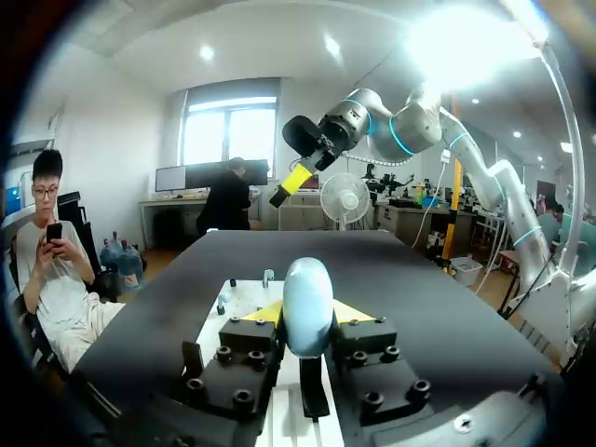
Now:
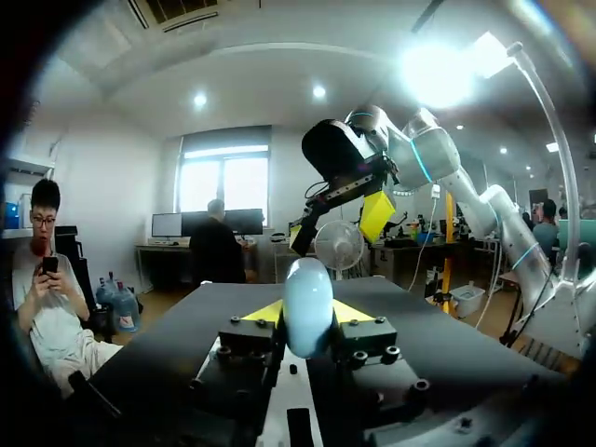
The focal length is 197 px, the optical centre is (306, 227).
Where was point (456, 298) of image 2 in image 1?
[454, 267]
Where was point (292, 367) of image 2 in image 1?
hidden
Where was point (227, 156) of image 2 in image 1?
[234, 108]
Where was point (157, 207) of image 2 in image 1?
[161, 161]
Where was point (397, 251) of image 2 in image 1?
[400, 212]
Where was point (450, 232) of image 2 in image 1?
[455, 200]
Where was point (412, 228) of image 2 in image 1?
[417, 191]
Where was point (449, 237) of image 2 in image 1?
[454, 205]
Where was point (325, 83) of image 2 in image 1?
[339, 39]
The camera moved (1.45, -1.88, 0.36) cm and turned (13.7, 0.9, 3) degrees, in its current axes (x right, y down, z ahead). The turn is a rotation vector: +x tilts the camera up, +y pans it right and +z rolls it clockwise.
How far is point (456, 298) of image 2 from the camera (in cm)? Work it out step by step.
In image 1: (454, 267)
Lens distortion: too large to triangulate
Estimated depth ~ 123.2 cm
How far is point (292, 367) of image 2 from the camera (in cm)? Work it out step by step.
In image 1: hidden, so can't triangulate
Estimated depth ~ 22.0 cm
